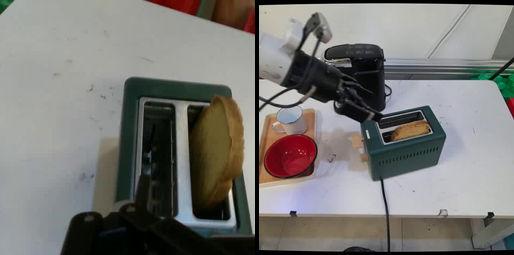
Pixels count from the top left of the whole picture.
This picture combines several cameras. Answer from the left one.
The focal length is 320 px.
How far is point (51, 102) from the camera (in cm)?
51.6
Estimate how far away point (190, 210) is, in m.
0.286
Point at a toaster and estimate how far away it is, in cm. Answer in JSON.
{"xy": [129, 159], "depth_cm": 31.2}
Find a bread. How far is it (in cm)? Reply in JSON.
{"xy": [219, 151], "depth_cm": 29.4}
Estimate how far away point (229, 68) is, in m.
0.610
